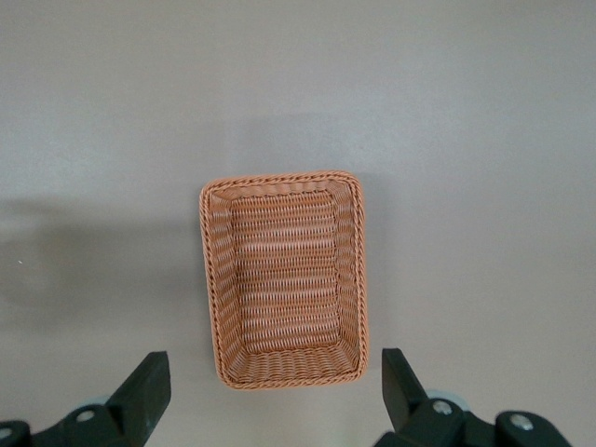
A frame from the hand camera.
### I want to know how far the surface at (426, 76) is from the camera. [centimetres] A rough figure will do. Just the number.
57

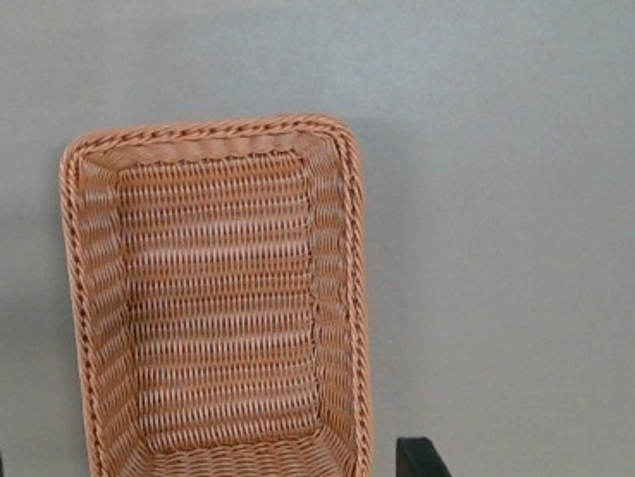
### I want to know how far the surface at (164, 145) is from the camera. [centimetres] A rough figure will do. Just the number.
56

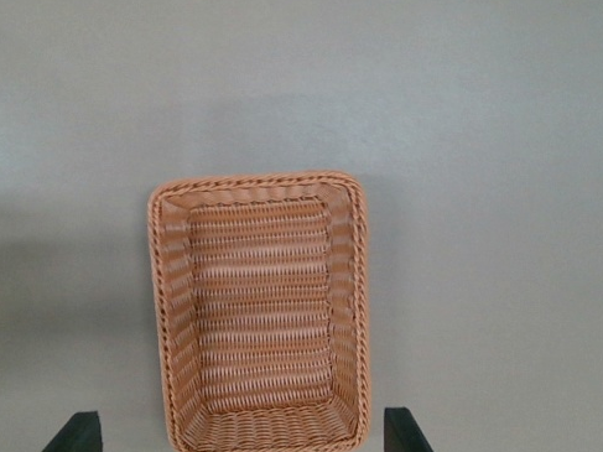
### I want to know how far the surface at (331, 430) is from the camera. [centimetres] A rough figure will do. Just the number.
59

